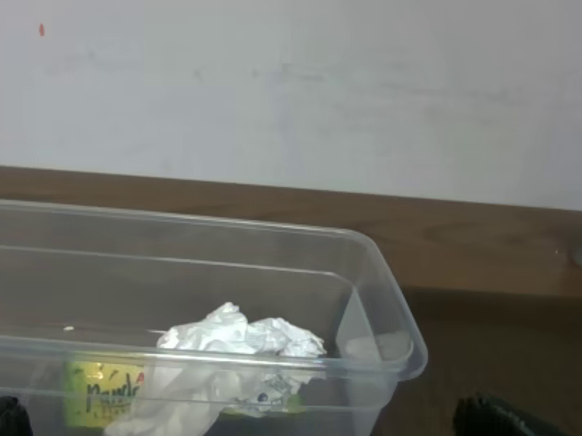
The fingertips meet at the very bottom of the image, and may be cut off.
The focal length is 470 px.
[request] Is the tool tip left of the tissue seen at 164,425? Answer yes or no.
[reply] No
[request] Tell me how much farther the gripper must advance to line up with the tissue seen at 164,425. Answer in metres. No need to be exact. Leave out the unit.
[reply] 0.10
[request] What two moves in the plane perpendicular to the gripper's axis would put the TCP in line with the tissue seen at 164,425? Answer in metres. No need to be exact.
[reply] left by 0.04; down by 0.11
